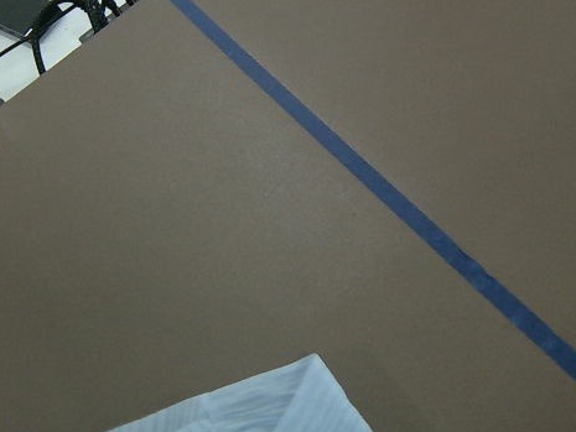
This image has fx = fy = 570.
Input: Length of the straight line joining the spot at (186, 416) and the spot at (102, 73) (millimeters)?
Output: 219 mm
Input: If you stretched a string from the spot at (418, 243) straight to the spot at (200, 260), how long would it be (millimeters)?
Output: 112 mm
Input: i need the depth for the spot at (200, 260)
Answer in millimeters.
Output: 300 mm
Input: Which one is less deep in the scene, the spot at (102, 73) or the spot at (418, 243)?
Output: the spot at (418, 243)
